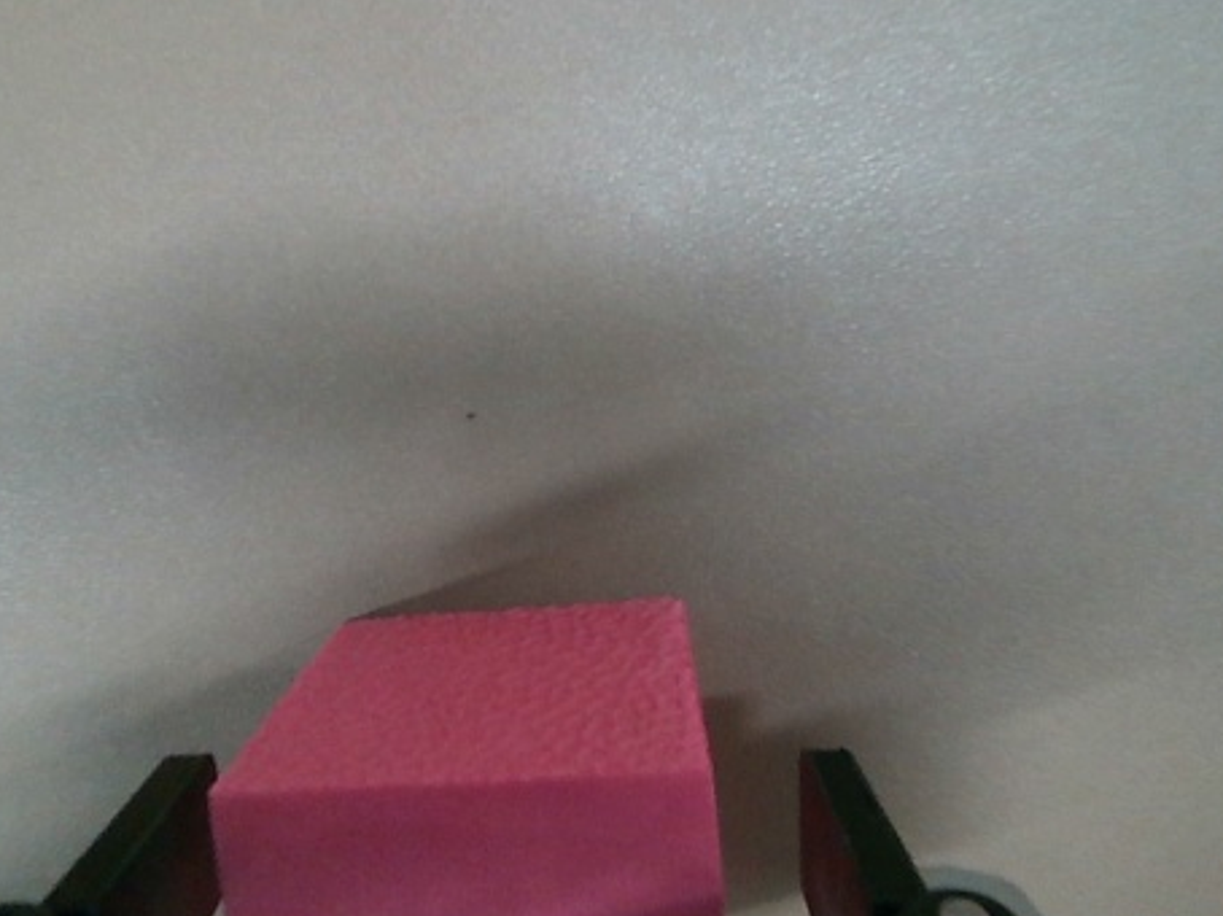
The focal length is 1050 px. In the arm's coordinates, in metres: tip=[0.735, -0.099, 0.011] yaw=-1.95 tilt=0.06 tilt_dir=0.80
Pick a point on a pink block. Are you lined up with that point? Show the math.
Pink block: at (470, 814)
Going straight down, the gripper lands at: (511, 769)
Gap right in the image ≈ 0.001 m
Gap up in the image ≈ 0.014 m (measured in the arm's xy plane; from this camera angle, the point appears below the landing spot)
Image right, in the arm's axes = (cos(yaw), sin(yaw)) = (cos(-1.95), sin(-1.95)) = (-0.370, -0.929)
Image up, in the arm's axes = (-sin(yaw), cos(yaw)) = (0.929, -0.370)
Move = gap right × image right + gap up × image up = 0.001 × (-0.370, -0.929) + 0.014 × (0.929, -0.370) = (0.013, -0.006) m
Goal = tip + move = (0.735, -0.099) + (0.013, -0.006) = (0.748, -0.105) m
Distance to move = √(0.013² + (-0.006)²) = 0.014 m
Lined up (within 0.02 m)? 0.014 < 0.02, so yes
